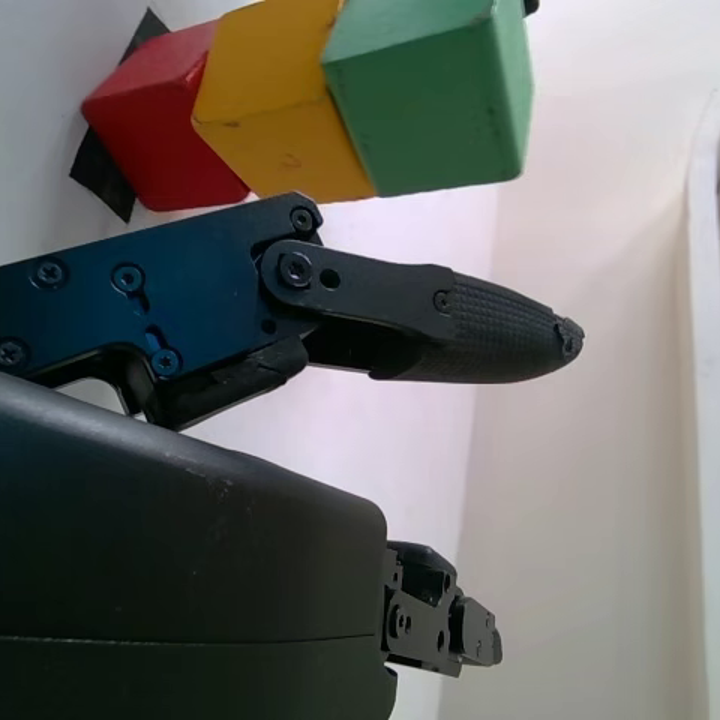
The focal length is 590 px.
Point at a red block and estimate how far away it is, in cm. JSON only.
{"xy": [140, 111], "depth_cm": 20.2}
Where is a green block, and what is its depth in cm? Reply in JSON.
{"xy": [431, 75], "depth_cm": 15.2}
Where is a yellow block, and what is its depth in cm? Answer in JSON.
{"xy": [267, 116], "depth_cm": 17.4}
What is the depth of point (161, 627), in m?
0.06
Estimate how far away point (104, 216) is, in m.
0.22
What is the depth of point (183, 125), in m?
0.20
